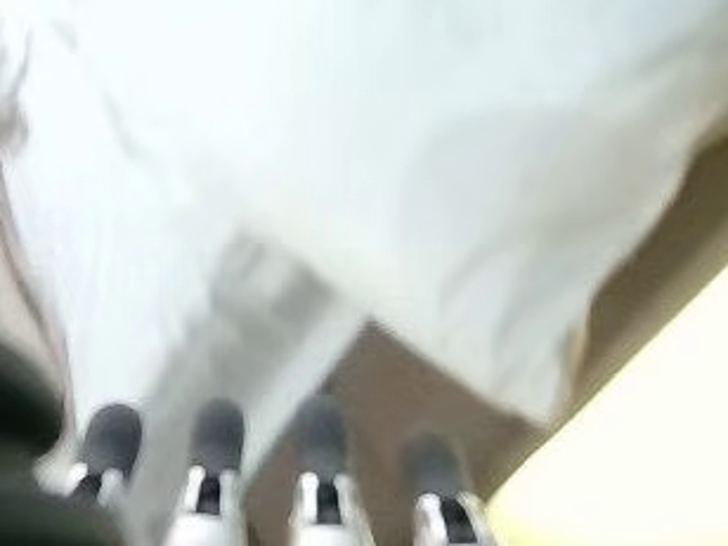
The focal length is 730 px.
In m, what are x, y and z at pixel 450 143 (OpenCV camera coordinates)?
(0.049, -0.078, 0.470)

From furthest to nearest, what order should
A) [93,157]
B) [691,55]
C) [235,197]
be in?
1. [93,157]
2. [235,197]
3. [691,55]

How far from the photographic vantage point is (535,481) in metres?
0.661

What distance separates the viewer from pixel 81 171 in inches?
32.08

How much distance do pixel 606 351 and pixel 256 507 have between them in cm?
38.6

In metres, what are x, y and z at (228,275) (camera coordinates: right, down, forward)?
(-0.115, 0.001, 0.611)

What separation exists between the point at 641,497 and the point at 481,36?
456 mm

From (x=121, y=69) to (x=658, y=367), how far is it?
23.14 inches

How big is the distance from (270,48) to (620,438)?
45.3 centimetres

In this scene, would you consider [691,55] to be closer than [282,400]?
Yes

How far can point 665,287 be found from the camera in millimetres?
564

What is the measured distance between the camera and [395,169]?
49.0cm

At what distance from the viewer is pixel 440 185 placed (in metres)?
0.476

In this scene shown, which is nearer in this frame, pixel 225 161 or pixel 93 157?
pixel 225 161

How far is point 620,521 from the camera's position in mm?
716

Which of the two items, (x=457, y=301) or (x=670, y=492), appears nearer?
(x=457, y=301)

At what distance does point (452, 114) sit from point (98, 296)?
0.429 meters

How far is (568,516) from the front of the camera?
2.433ft

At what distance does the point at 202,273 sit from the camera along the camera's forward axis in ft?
2.014

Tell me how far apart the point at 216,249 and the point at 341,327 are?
14.4cm

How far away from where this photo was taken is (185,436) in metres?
0.694

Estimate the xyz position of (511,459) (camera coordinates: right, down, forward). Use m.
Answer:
(0.113, 0.149, 0.613)

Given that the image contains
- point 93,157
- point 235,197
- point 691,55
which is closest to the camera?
point 691,55
